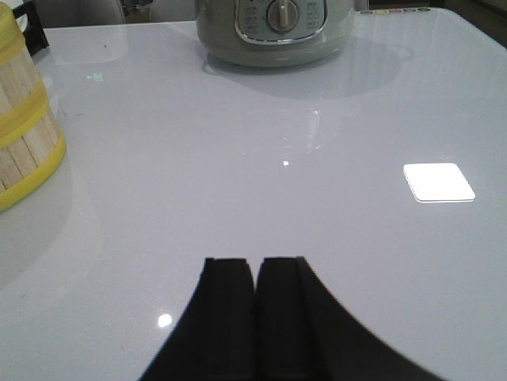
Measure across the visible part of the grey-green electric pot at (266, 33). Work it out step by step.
Actual size ≈ 22.3 cm
Opposite edges: (198, 33), (348, 33)
Size in pixels = 348 − 198 = 150 px
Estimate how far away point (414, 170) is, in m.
0.375
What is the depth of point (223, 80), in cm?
56.6
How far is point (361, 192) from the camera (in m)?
0.351
